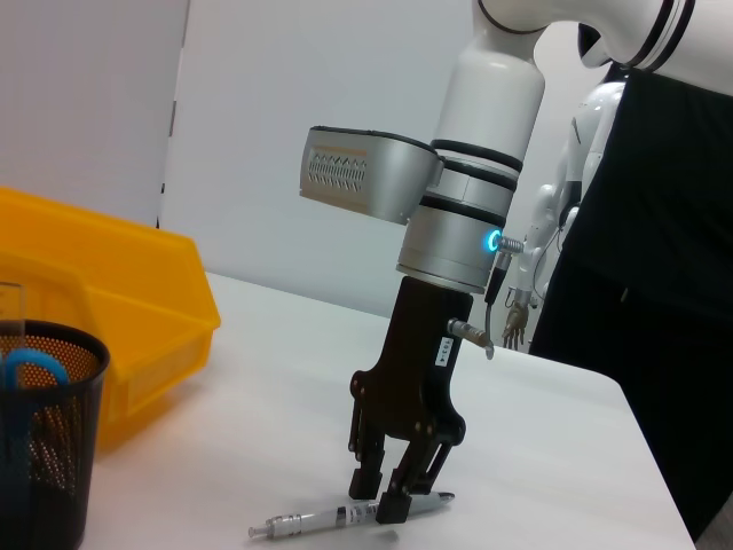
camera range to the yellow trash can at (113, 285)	55.1 centimeters
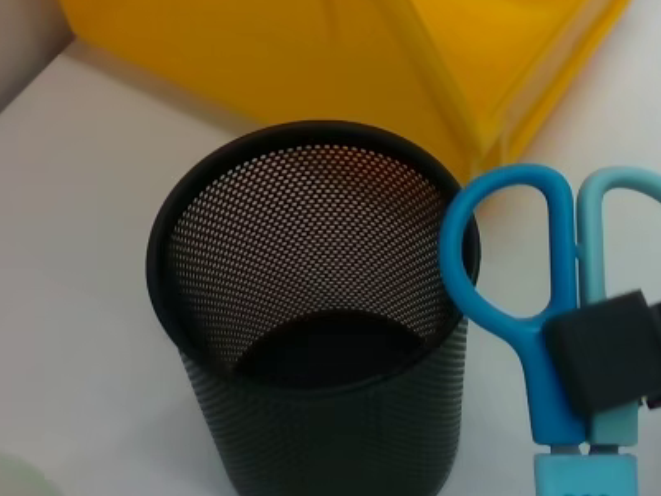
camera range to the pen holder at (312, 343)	34.2 centimeters
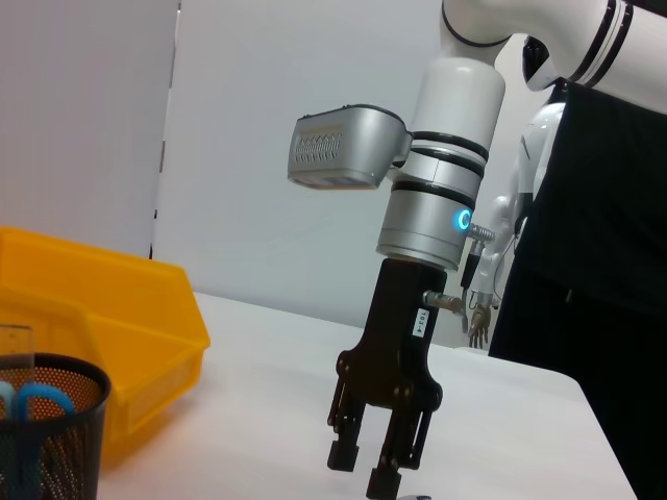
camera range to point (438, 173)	39.6 centimeters
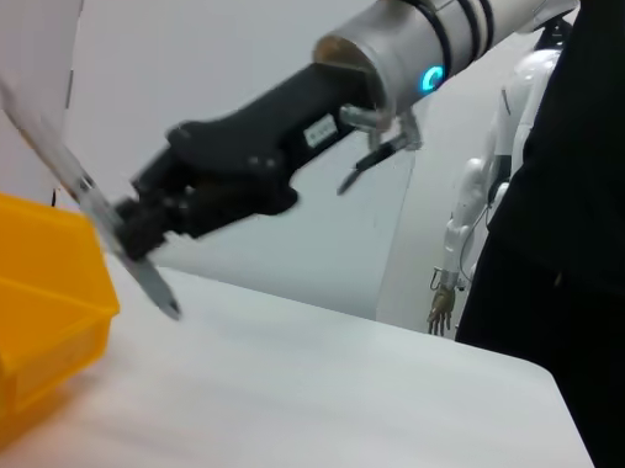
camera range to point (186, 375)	59.4 centimeters
